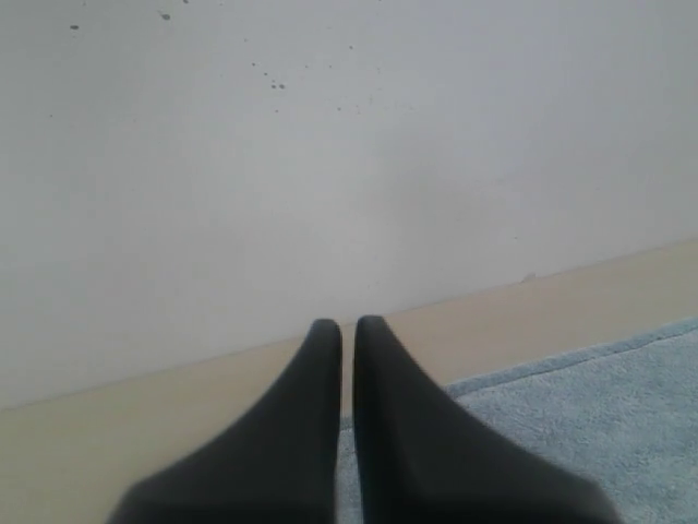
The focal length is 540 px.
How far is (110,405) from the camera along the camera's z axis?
0.632m

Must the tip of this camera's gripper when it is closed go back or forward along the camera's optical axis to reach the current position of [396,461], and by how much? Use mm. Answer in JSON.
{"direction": "back", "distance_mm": 57}

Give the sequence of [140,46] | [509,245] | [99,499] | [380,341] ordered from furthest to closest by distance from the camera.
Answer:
[509,245], [140,46], [99,499], [380,341]

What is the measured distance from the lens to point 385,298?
2.364ft

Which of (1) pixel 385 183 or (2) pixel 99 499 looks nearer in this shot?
(2) pixel 99 499

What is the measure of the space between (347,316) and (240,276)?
0.499ft

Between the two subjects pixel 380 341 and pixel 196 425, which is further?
pixel 196 425

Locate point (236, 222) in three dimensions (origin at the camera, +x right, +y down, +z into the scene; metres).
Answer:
(-0.136, -0.019, 0.657)

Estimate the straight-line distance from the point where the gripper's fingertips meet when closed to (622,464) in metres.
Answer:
0.351

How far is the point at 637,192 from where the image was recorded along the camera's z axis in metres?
0.728

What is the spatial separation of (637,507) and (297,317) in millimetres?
446

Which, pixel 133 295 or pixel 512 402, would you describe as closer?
pixel 512 402

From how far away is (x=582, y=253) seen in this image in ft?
2.434

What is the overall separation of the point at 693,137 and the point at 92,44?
744 mm

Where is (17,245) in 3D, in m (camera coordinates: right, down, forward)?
(-0.378, 0.009, 0.623)

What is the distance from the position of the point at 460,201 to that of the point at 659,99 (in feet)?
0.929

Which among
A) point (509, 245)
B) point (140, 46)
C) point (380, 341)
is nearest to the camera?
point (380, 341)

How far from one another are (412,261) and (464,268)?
0.072m

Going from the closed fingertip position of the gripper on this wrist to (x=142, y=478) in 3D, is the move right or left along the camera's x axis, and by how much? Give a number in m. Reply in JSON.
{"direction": "left", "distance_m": 0.188}

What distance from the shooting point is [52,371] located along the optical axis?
677 millimetres

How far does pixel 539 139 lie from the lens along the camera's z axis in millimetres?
687

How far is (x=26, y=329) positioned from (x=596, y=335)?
648 mm

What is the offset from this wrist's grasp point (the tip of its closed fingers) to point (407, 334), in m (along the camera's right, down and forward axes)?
(0.070, 0.084, 0.522)

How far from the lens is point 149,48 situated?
23.20 inches

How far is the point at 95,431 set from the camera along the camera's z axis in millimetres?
581

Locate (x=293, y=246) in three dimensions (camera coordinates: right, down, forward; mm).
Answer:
(-67, 11, 678)

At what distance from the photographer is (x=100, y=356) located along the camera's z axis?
681mm
